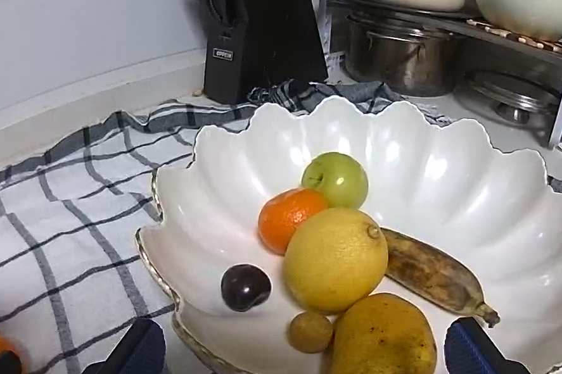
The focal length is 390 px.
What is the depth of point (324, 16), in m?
0.568
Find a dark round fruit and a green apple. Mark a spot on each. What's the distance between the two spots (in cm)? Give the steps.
Dark round fruit: at (243, 284), depth ≈ 21.2 cm
Green apple: at (335, 175), depth ≈ 27.1 cm
Gap across the image ≈ 8.6 cm
Depth gap = 27.1 - 21.2 = 5.9 cm
Distance = √(gap across the image² + depth gap²) = √(8.6² + 5.9²) = 10.4 cm
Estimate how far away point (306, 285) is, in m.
0.196
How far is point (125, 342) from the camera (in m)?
0.093
